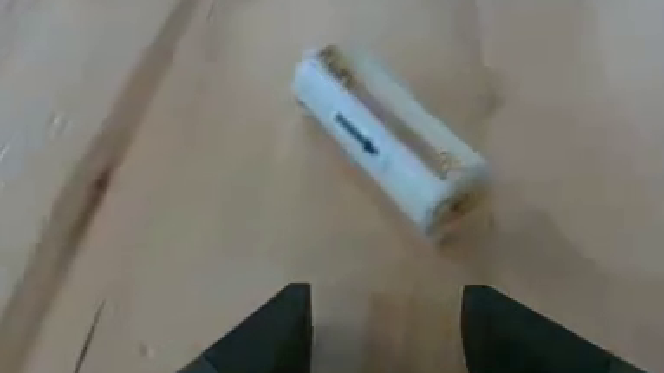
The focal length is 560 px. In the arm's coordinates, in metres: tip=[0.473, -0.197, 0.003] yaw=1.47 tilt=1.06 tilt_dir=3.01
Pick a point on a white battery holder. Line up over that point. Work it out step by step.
White battery holder: pixel (390, 158)
Where the gripper would land: (382, 322)
Offset right in the image ≈ 0.001 m
Offset up in the image ≈ 0.029 m
Image right, in the arm's axes = (cos(yaw), sin(yaw)) = (cos(1.47), sin(1.47)) = (0.101, 0.995)
Image up, in the arm's axes = (-sin(yaw), cos(yaw)) = (-0.995, 0.101)
Move = offset right * image right + offset up * image up = 0.001 * (0.101, 0.995) + 0.029 * (-0.995, 0.101) = (-0.029, 0.004) m
New position = tip + move = (0.473, -0.197) + (-0.029, 0.004) = (0.444, -0.193) m
Distance to move = sqrt((-0.029)^2 + 0.004^2) = 0.029 m
Lined up before moving (within 0.02 m)? 0.029 >= 0.02, so no
